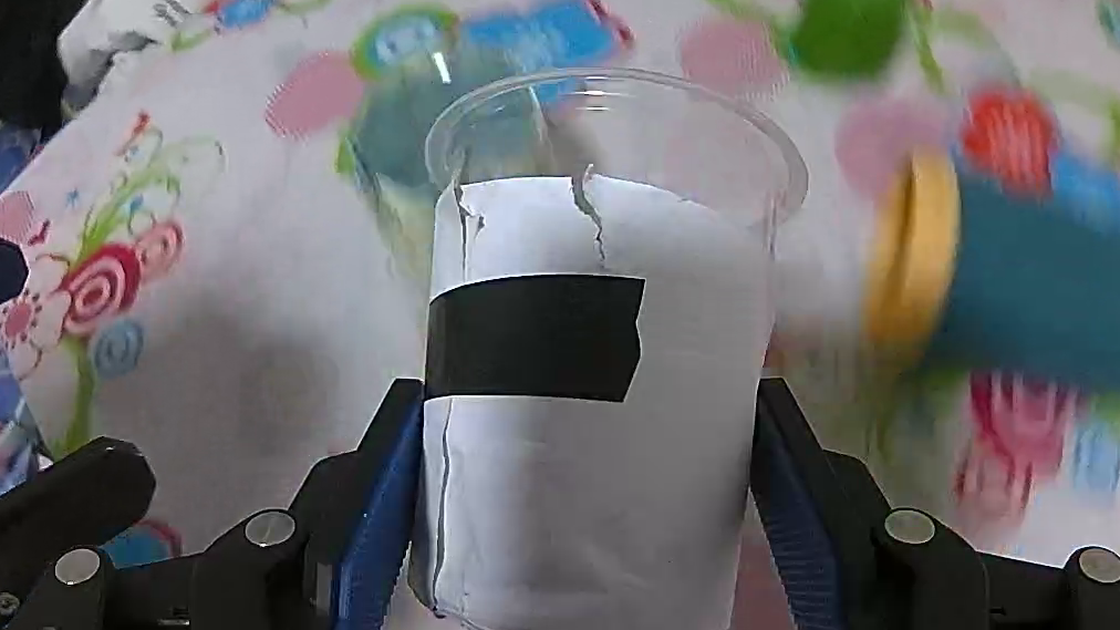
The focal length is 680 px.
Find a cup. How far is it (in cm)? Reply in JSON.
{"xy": [593, 384], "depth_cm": 9.2}
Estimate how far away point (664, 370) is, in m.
0.093
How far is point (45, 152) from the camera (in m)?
0.311
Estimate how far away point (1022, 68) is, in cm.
29.0
